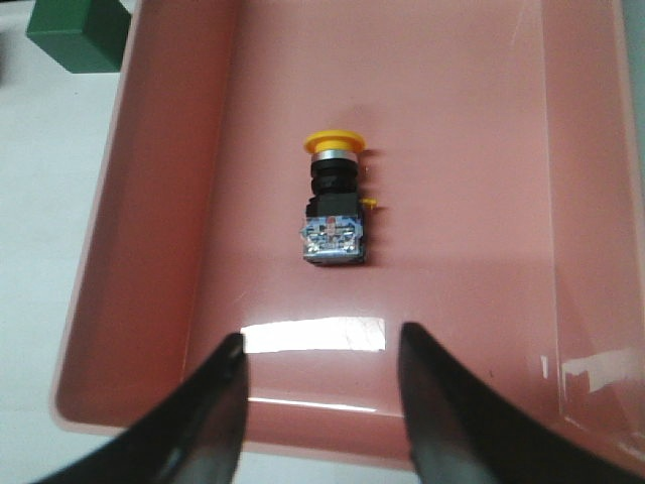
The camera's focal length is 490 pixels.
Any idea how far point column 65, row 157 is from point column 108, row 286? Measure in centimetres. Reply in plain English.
Straight line: 17.2 centimeters.
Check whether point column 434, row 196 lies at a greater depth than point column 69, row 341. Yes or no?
Yes
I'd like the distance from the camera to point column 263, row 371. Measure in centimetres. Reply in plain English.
Maybe 28.4 centimeters.
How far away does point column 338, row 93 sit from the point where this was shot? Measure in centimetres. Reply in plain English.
It's about 32.9 centimeters away.
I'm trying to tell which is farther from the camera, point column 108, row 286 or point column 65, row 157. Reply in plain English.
point column 65, row 157
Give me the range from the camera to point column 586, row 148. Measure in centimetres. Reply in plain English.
24.3 centimeters.
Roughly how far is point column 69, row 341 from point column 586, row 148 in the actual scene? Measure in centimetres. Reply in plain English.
Roughly 25.4 centimeters in a straight line.
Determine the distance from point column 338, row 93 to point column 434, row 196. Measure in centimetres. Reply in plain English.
About 9.7 centimeters.
